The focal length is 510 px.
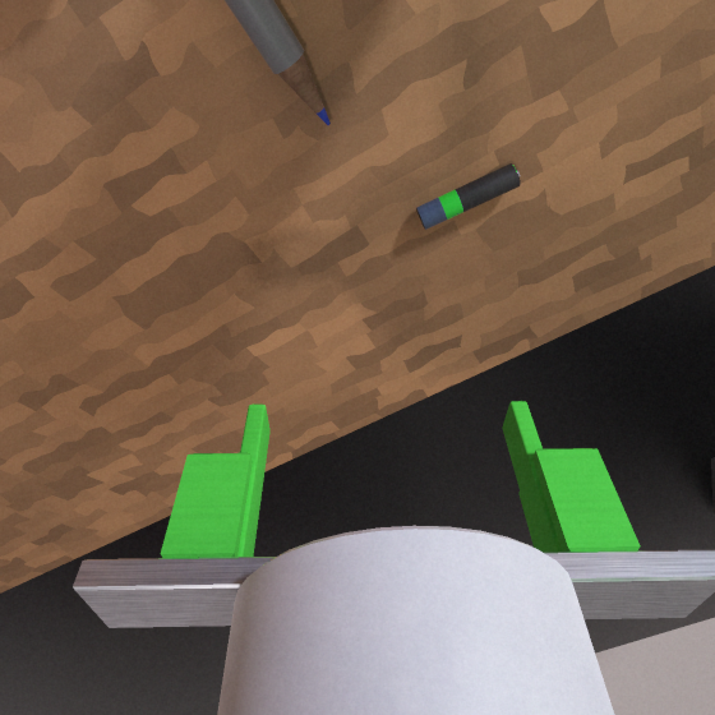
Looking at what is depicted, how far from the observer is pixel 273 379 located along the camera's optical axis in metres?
0.292

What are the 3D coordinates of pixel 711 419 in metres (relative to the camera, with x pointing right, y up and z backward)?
(1.175, -0.205, -1.701)

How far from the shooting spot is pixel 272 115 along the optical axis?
194mm

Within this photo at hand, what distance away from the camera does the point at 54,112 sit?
18.2cm

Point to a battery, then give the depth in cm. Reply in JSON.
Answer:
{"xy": [469, 195], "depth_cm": 21.9}

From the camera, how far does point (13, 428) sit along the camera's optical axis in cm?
28.8

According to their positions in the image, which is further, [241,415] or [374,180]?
[241,415]

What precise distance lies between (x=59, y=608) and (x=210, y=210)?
227.6cm

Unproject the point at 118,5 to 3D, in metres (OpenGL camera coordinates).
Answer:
(-0.076, 0.112, -0.164)

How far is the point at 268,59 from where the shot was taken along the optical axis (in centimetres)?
17.1

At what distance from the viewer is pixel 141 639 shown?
2.270m

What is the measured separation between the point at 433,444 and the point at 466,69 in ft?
4.710

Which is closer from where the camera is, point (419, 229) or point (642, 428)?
point (419, 229)

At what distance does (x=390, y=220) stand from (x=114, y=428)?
20.0cm

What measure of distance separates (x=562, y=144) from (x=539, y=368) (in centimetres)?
124.3

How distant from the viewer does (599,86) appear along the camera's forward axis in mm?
204

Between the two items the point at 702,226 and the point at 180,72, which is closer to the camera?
the point at 180,72

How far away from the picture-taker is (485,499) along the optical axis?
1.854 m
